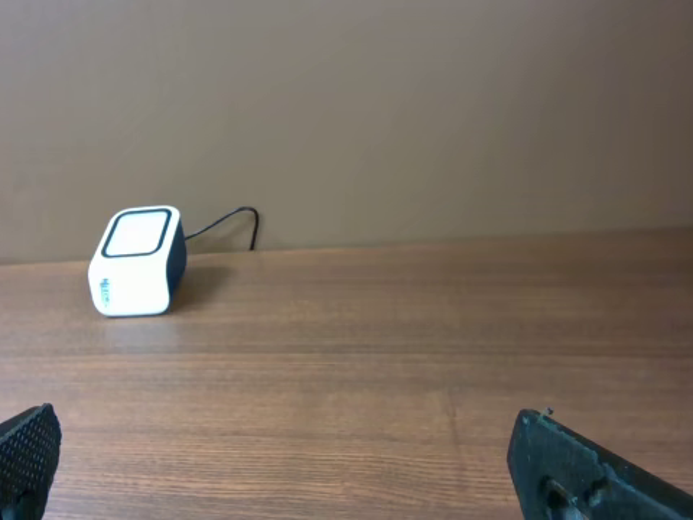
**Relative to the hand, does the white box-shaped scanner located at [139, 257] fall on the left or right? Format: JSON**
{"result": "left"}

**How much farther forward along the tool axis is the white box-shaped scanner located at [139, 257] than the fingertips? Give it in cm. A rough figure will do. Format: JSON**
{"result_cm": 39}

